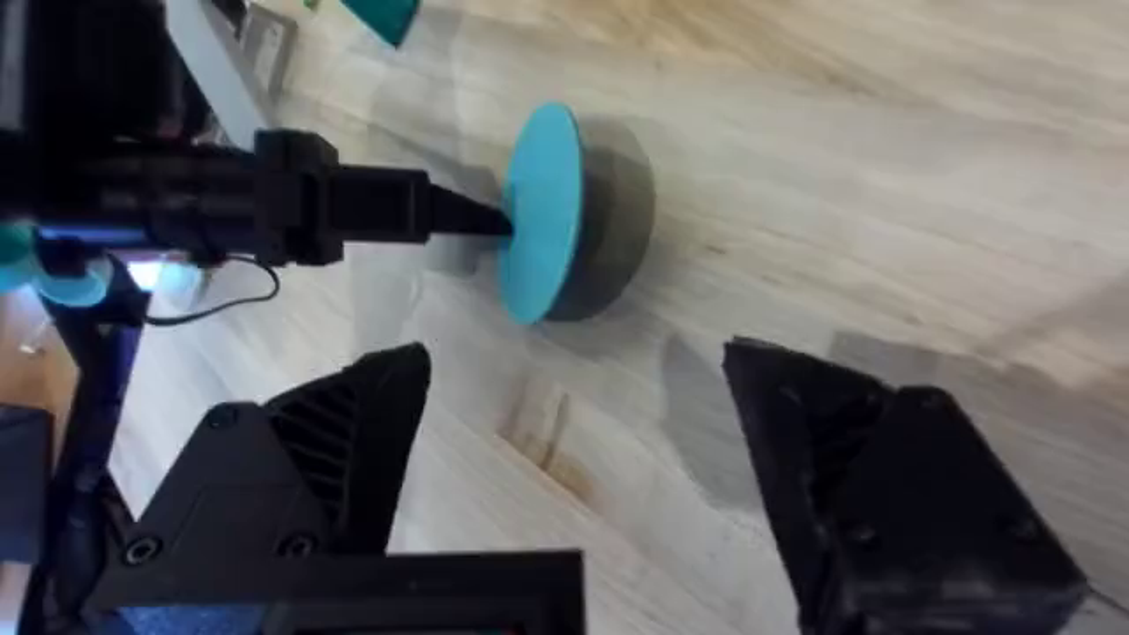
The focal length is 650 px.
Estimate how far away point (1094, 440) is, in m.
0.21
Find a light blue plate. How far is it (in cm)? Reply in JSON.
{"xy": [542, 200], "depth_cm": 32.5}
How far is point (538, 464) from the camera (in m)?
0.35
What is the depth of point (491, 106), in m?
0.40
